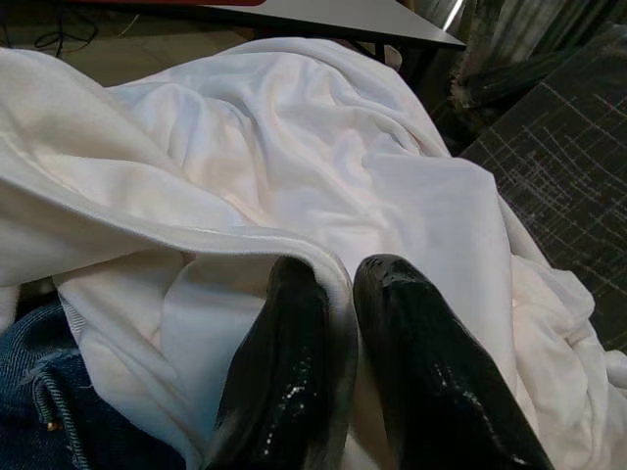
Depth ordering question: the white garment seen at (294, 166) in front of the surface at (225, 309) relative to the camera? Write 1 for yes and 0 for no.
0

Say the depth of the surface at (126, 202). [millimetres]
That's 119 mm.

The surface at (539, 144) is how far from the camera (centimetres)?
It's roughly 43.6 cm from the lens.

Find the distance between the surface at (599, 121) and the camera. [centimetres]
About 40.2 cm from the camera.

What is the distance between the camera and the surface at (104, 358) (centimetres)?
It's roughly 11.3 cm from the lens.

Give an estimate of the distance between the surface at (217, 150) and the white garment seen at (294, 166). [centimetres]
Around 4.0 cm.

